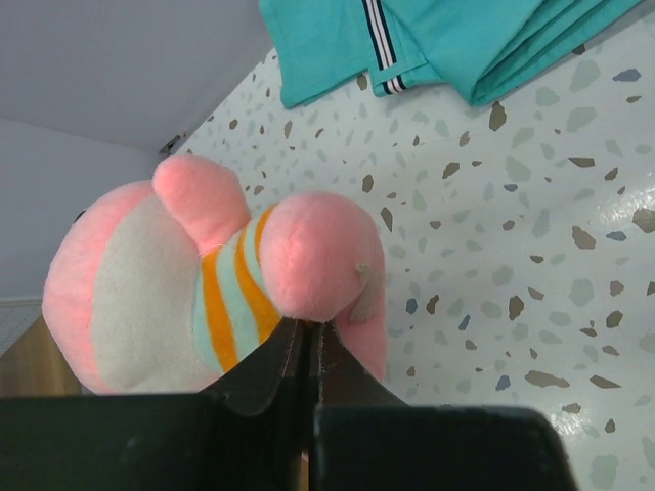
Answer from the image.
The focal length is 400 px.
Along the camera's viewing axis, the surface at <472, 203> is 354 millimeters out.
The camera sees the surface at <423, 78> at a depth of 359 millimeters.
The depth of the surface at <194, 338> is 156 millimeters.
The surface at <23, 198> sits 523 millimeters from the camera.
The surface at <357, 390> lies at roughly 75 millimeters from the camera.
